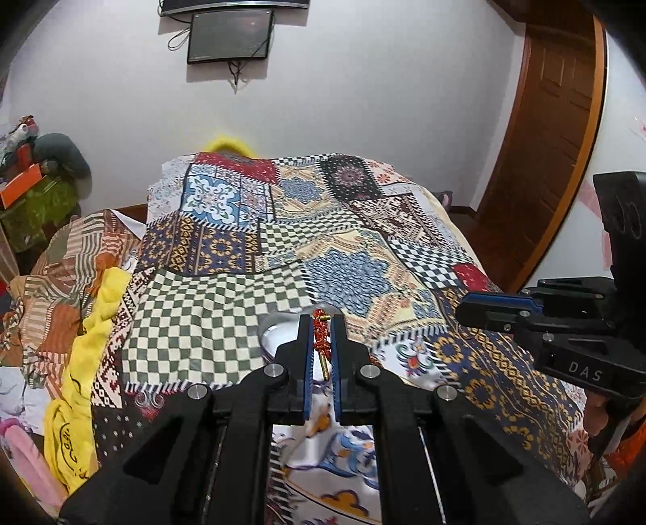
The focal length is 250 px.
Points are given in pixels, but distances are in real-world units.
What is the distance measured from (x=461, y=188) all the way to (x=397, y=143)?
838mm

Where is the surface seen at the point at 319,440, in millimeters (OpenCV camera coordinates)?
(-4, 167, 187)

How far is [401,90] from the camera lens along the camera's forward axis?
1.19 metres

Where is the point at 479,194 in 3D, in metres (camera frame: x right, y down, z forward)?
(1.415, -0.602, 1.889)

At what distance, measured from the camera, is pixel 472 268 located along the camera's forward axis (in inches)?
16.44

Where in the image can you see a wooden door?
(553, 141)

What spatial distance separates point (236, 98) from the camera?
1.01m

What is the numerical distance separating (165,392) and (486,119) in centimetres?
231.0

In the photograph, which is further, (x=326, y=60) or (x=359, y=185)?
(x=326, y=60)

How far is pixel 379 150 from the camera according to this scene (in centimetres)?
145.1

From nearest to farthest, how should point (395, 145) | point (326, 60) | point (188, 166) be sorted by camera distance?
point (188, 166) → point (326, 60) → point (395, 145)

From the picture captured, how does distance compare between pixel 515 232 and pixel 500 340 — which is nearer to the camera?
pixel 500 340

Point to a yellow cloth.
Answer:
(89,335)

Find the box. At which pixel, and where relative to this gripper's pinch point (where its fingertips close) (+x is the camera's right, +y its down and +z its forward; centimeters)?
[279, 333], offset (-5.0, 4.8, 14.0)

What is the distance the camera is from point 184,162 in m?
0.53

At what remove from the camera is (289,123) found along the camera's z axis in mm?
1195

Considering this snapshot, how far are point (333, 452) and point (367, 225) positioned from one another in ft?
1.32

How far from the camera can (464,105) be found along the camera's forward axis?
1324mm

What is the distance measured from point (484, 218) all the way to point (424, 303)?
205.0cm

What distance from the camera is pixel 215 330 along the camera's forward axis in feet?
0.91
